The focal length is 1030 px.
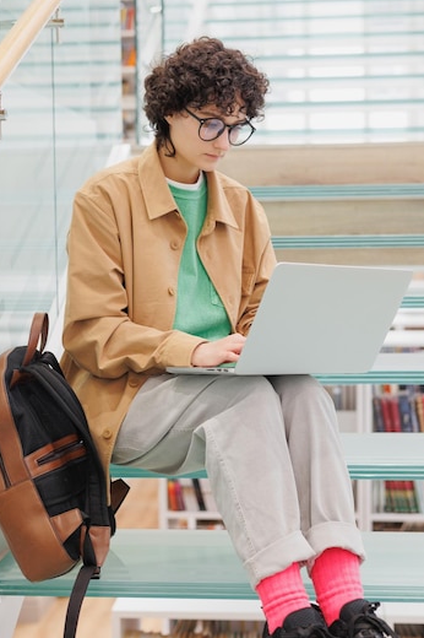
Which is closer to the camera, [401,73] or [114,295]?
[114,295]

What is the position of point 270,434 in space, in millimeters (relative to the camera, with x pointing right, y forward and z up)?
(87, 1541, -174)

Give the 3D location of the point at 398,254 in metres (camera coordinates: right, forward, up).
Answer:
(0.52, 2.84, 0.18)

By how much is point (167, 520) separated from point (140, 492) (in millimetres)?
1622

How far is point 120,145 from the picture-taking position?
3.35 m

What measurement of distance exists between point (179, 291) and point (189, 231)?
122 mm

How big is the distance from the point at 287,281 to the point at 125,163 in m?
0.59

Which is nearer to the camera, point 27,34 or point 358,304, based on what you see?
point 358,304

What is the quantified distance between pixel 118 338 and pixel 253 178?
1.45 metres

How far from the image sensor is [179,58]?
1.85 metres

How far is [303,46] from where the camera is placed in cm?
520

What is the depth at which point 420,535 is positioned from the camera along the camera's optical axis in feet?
6.54

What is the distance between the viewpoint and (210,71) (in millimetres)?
1801

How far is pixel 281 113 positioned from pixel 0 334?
289cm

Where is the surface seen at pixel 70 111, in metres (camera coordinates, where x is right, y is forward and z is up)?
(-0.38, 2.75, 0.56)

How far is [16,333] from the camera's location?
2.13 m

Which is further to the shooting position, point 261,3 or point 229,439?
point 261,3

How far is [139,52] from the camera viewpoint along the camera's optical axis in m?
3.95

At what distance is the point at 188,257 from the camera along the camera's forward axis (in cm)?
192

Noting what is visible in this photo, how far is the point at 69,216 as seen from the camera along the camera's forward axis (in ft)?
8.76

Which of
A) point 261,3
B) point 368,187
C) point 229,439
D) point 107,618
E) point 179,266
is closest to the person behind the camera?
point 229,439

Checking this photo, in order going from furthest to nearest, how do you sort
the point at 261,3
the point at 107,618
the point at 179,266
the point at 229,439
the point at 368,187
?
the point at 261,3
the point at 107,618
the point at 368,187
the point at 179,266
the point at 229,439

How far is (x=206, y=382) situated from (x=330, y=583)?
1.24 ft
